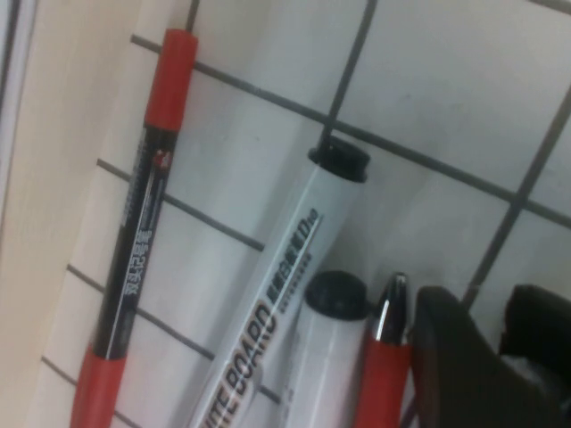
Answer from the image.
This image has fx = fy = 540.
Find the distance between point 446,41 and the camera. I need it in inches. Its depth is about 5.1 in.
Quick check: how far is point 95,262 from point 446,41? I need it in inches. About 5.2 in apart.
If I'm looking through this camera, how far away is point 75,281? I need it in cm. Maybe 19.3 cm.
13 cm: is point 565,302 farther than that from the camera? No
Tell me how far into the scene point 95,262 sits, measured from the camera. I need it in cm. Roughly 18.8 cm from the viewpoint.
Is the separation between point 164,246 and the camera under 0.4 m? Yes
